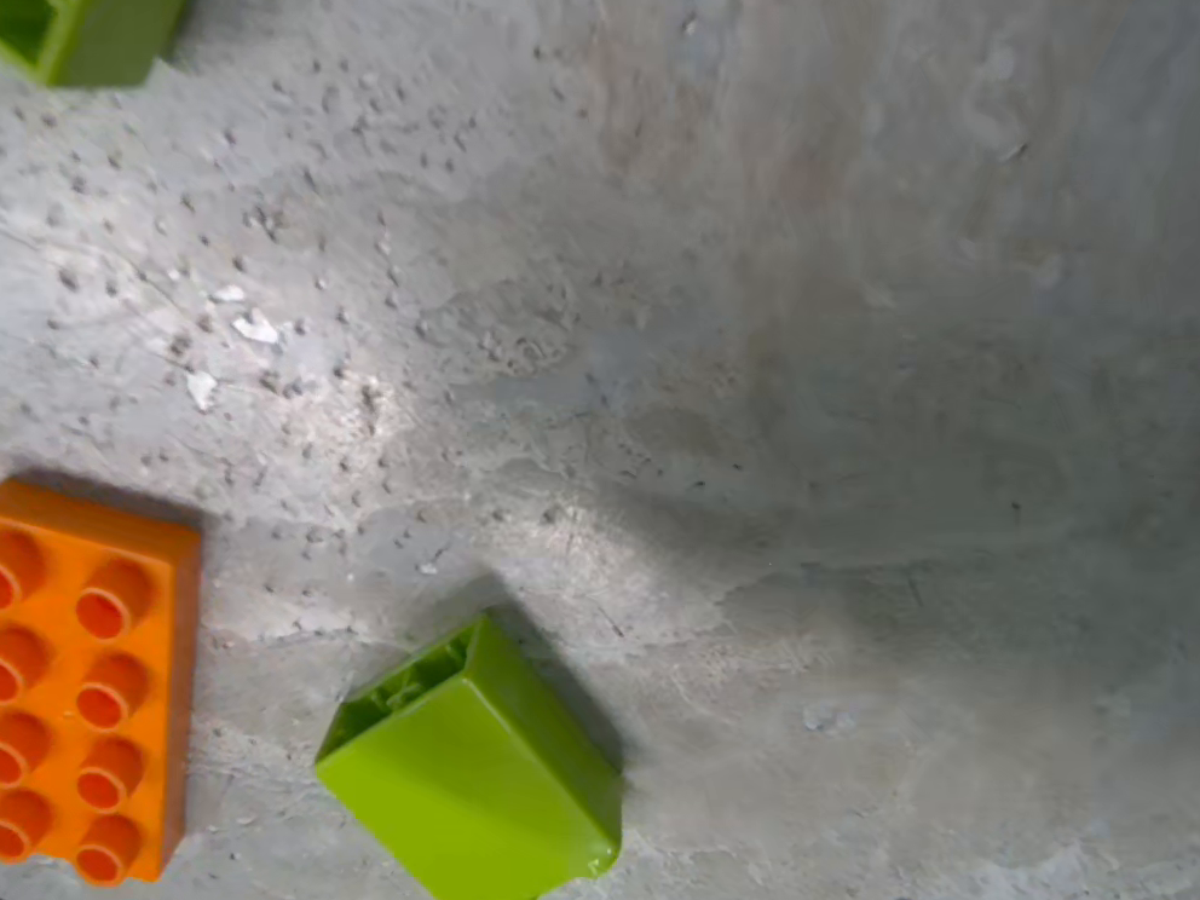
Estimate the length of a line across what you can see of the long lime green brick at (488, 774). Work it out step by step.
True size ≈ 3.5 cm
Edges: (391, 854), (568, 711)
Size in pixels = √((568 − 391)² + (854 − 711)²) = 228 px
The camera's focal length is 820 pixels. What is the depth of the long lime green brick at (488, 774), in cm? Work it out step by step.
Depth = focal length × true size / size in pixels = 820 × 3.5 / 228 = 12.6 cm
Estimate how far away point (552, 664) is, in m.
0.131
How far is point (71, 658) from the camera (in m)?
0.126
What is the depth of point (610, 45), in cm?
9.6
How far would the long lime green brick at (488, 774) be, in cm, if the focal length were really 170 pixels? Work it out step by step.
Depth = focal length × true size / size in pixels = 170 × 3.5 / 228 = 2.6 cm
